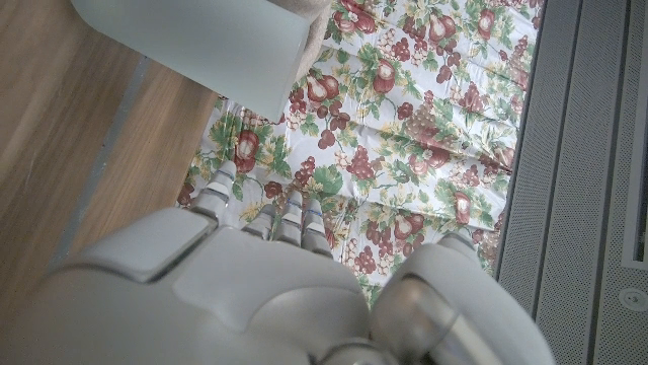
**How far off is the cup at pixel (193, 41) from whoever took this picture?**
17.7 centimeters

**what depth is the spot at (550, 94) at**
121.7 centimeters

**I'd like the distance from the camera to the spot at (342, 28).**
59.4 centimeters

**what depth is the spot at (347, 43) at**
58.9 centimeters

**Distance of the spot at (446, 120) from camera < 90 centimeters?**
Yes

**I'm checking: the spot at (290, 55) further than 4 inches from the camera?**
Yes

